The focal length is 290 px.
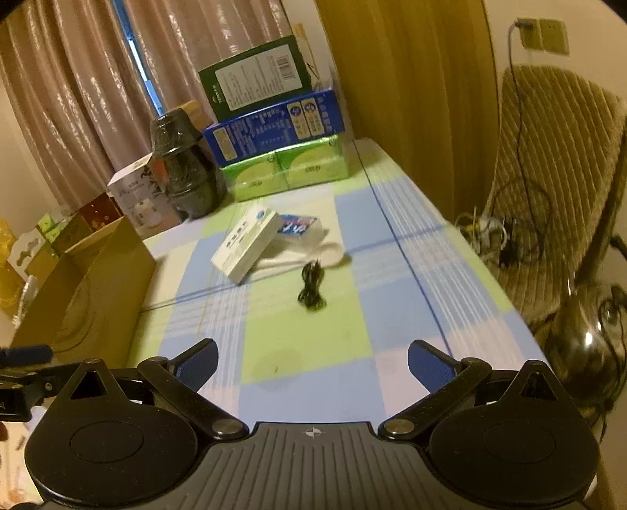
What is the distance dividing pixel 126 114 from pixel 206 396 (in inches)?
65.68

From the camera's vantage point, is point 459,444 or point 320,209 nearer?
point 459,444

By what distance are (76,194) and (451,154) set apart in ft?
7.17

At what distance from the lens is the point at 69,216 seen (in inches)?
45.29

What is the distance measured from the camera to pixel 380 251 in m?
0.40

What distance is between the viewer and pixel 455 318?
0.935 ft

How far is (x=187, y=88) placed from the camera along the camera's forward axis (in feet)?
4.16

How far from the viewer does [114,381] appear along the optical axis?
6.4 cm

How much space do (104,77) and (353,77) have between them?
1458 mm

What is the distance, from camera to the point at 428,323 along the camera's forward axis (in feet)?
0.96

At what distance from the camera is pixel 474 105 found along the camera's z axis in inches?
27.26

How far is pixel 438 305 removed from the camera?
30.6 centimetres

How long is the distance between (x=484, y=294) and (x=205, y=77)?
0.60 meters

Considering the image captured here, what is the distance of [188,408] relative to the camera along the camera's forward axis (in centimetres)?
6.1

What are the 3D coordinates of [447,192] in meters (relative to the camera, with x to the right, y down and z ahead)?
(0.449, -0.263, 0.881)

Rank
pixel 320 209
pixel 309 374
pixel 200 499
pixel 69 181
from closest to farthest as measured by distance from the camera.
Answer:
1. pixel 200 499
2. pixel 309 374
3. pixel 320 209
4. pixel 69 181

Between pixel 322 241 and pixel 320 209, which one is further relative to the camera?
pixel 320 209

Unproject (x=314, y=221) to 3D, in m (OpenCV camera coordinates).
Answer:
(0.003, -0.076, 0.445)

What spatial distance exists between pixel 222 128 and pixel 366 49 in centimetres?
42.4

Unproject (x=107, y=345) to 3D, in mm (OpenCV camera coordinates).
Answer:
(-300, 108, 344)

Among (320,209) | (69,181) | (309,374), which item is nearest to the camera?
(309,374)

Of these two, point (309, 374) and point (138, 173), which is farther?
point (138, 173)

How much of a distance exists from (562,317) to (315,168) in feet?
1.93
